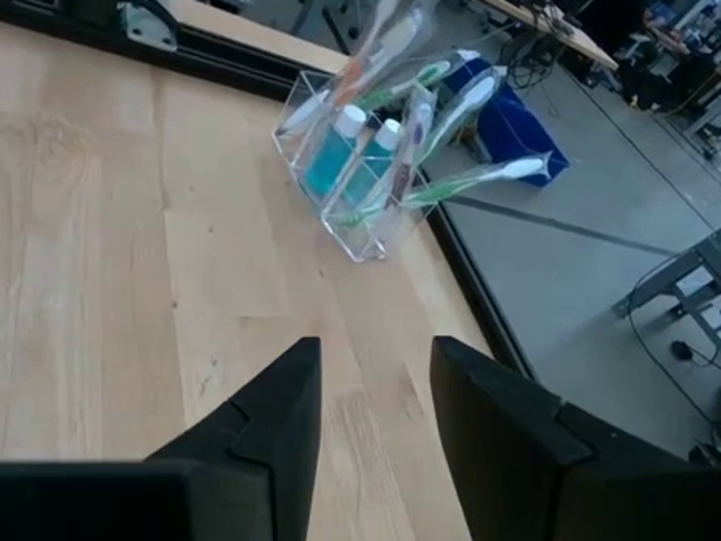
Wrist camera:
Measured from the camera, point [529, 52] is 2.9 meters away.
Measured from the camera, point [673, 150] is 5.4 meters away.
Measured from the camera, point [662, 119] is 5.7 meters away.
